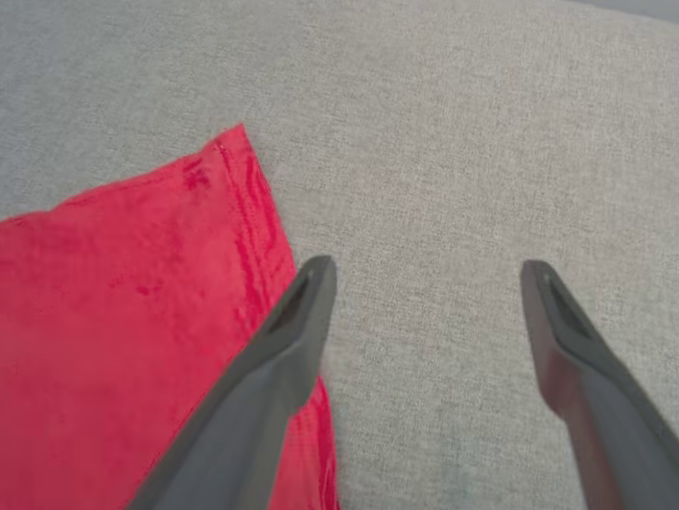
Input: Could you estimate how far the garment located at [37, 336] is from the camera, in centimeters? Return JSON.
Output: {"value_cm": 24.8}
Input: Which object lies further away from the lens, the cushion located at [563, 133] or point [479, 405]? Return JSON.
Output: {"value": "cushion located at [563, 133]"}
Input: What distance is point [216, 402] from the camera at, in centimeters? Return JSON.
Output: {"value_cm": 7.5}
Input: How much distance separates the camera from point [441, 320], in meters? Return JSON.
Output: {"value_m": 0.235}
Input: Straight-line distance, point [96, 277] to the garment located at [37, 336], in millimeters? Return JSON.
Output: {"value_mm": 37}
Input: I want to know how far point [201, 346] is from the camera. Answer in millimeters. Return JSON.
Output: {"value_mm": 237}
